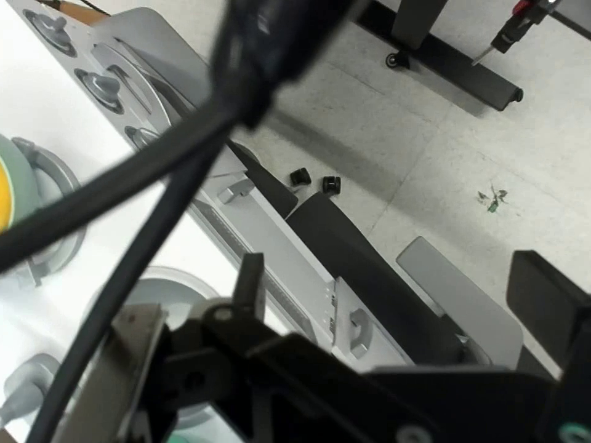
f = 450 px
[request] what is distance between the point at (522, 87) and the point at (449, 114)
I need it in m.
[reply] I'd say 0.2 meters.
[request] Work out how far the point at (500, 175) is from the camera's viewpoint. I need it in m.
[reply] The point at (500, 175) sits about 1.3 meters away.
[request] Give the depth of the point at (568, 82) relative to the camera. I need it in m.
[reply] About 1.2 meters.
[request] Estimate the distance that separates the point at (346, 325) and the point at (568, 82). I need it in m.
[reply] About 1.0 meters apart.
